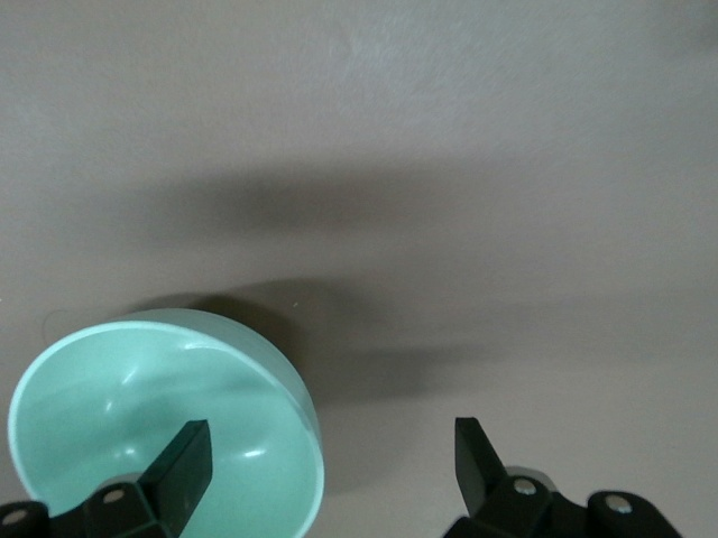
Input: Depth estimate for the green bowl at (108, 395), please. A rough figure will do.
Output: 22 centimeters.
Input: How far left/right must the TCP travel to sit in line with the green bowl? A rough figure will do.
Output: Left 12 centimeters.
